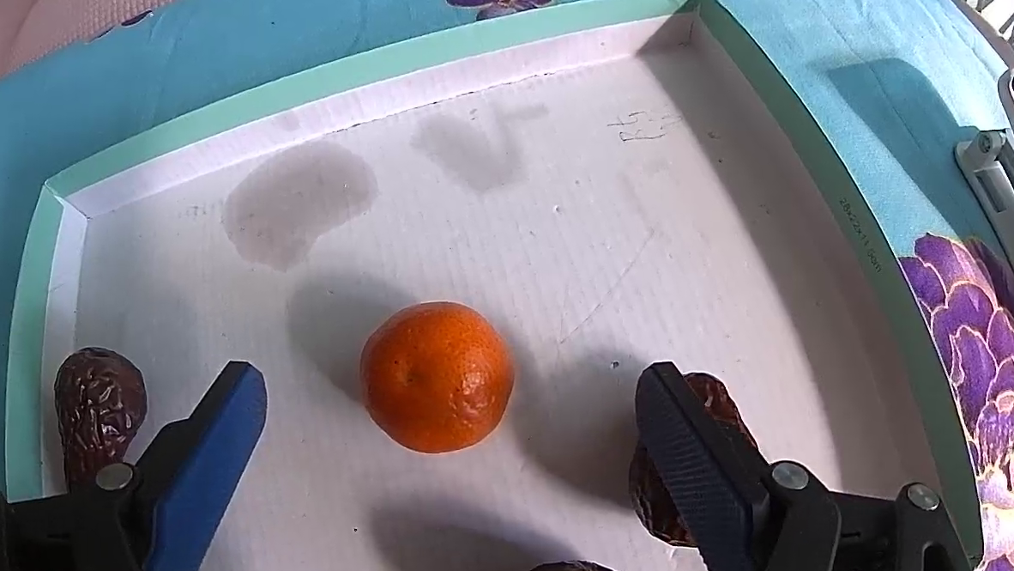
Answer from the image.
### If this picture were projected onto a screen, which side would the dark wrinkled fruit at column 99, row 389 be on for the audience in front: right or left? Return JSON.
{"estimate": "left"}

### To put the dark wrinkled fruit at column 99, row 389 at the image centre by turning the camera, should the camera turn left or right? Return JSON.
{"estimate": "left"}

